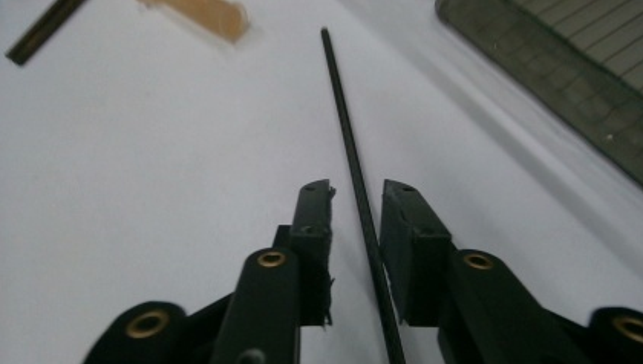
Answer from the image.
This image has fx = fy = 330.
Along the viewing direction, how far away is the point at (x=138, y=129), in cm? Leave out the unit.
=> 17.2
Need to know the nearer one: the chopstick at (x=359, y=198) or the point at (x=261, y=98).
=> chopstick at (x=359, y=198)
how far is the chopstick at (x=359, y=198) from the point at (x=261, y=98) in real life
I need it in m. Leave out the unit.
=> 0.075
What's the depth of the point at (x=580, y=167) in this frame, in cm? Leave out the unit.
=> 14.1
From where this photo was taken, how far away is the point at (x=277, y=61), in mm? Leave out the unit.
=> 183
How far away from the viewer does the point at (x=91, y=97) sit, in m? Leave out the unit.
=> 0.185
